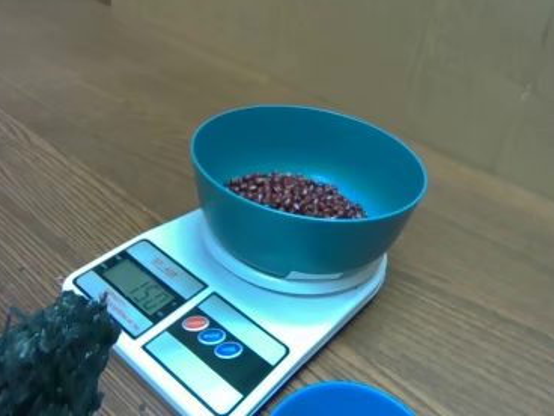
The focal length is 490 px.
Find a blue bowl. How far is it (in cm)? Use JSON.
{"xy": [310, 142], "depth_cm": 42.8}
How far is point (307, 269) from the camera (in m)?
0.306
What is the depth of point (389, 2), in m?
0.664
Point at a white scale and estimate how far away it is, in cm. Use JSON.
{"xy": [226, 326], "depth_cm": 30.0}
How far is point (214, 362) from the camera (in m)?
0.279
